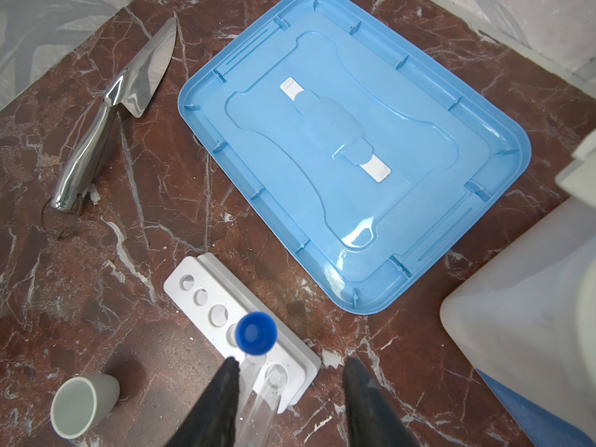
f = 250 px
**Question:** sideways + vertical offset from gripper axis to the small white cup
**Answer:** 187 millimetres left; 154 millimetres down.

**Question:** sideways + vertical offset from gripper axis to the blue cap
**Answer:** 11 millimetres left; 7 millimetres up.

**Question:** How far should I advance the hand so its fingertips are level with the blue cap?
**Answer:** 10 millimetres.

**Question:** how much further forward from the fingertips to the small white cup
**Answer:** 84 millimetres.

